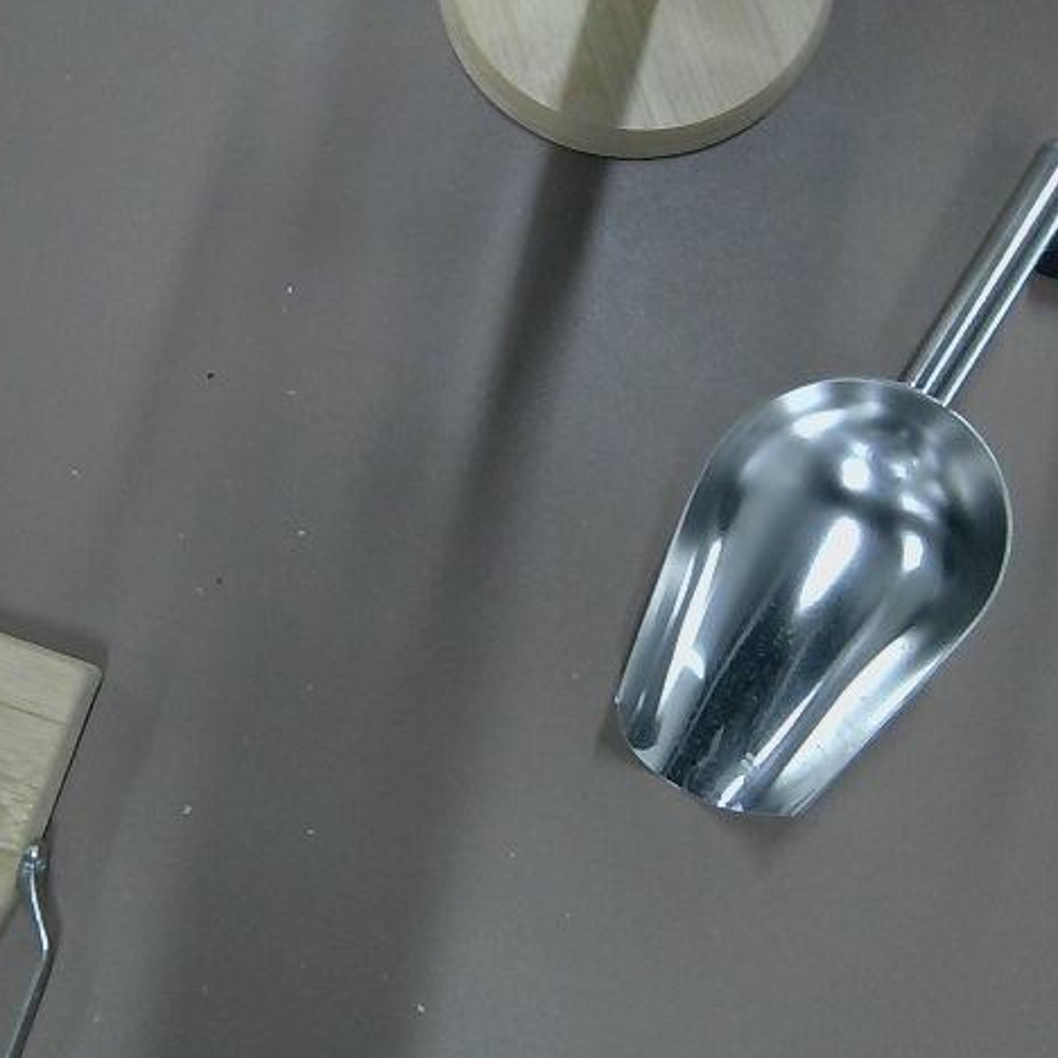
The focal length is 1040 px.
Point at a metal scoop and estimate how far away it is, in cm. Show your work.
Position in the image: (839, 545)
Edge pixels: (791, 392), (999, 572)
Apparent size = sqrt((999 - 791)^2 + (572 - 392)^2) = 275 px
Real size: about 8.6 cm
Distance = focal length * real size / apparent size = 1040 * 8.6 / 275 = 32.5 cm
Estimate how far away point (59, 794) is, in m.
0.36
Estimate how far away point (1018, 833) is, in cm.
35.5
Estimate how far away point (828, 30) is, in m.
0.40
